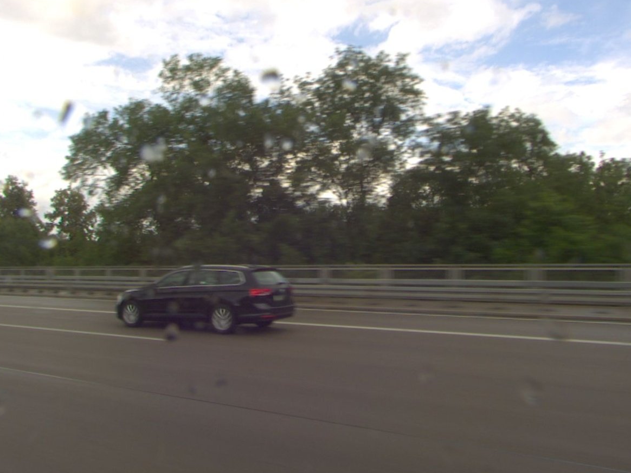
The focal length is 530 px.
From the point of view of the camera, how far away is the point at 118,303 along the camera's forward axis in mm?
19258

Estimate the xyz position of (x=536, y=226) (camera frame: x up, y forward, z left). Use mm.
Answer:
(468, 28049, -11252)

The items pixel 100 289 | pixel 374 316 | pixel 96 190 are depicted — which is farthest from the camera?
pixel 96 190

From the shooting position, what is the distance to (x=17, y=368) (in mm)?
7256

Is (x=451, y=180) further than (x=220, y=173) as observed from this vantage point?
Yes

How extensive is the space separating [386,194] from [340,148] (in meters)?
17.3

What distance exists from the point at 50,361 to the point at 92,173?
31.9m

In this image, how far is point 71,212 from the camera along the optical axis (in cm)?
7078

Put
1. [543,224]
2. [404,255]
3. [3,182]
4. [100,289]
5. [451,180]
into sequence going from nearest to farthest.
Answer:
[100,289] → [543,224] → [404,255] → [451,180] → [3,182]

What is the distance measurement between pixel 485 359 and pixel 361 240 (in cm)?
2012

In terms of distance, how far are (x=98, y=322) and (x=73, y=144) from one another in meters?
29.4

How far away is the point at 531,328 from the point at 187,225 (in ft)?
74.0

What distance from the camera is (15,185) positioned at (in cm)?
6318

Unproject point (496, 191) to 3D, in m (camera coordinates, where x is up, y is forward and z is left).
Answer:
(2.50, 31.85, -10.48)

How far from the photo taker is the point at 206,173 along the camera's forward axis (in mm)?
25997

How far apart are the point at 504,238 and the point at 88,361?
25995mm

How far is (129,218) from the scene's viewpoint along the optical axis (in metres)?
38.9

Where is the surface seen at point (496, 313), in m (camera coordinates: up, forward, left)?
(-2.14, 15.63, -5.18)

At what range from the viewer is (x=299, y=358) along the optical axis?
821 cm

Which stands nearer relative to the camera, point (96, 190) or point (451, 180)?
point (451, 180)

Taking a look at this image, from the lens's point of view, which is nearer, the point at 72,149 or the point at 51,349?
the point at 51,349

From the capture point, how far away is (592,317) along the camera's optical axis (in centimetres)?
1448

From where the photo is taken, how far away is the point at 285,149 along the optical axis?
86.5 ft
